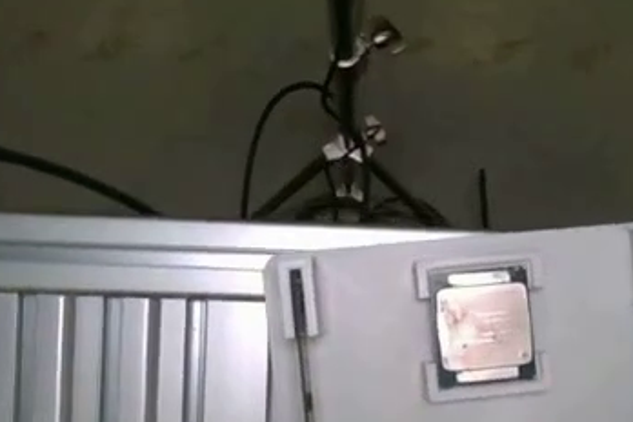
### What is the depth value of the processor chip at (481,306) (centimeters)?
32.5

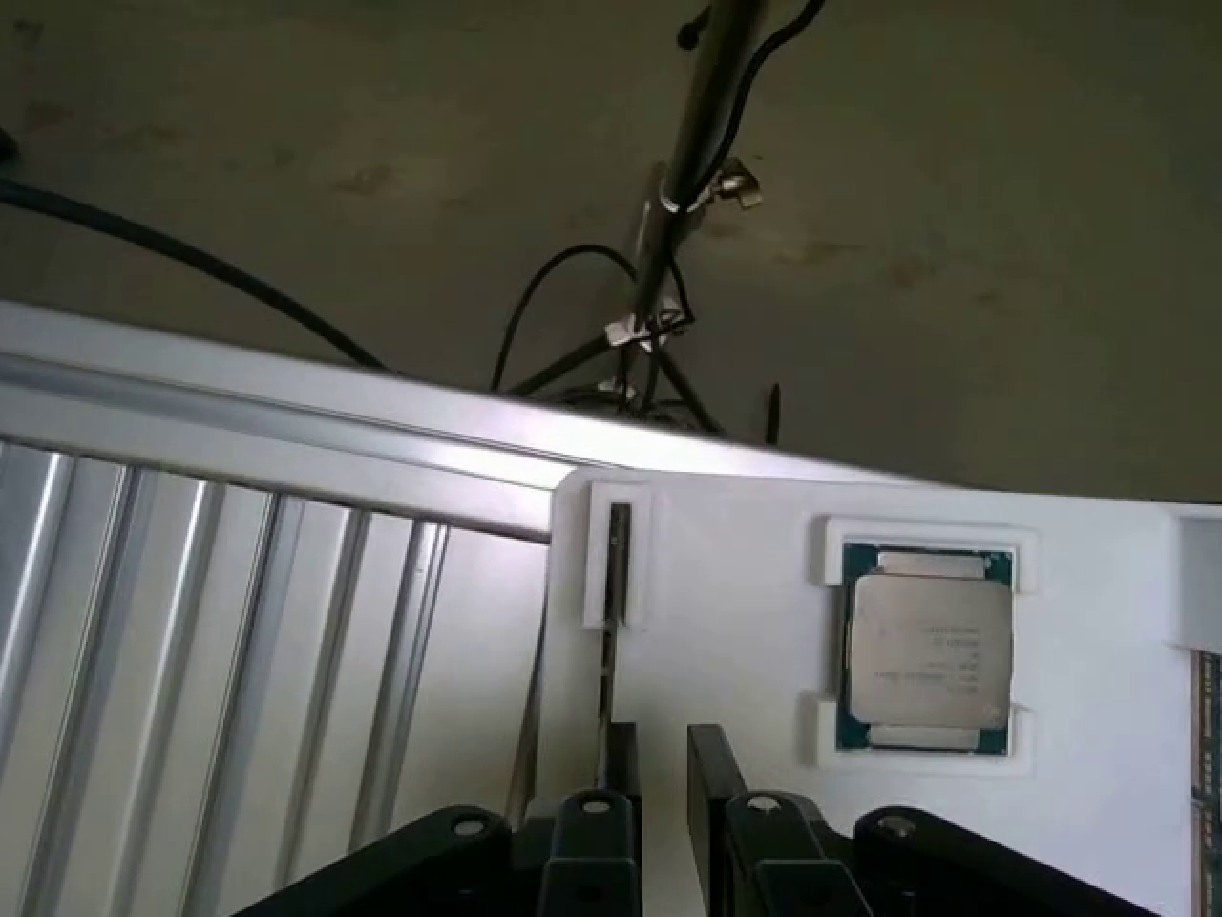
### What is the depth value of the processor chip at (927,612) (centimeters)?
19.2

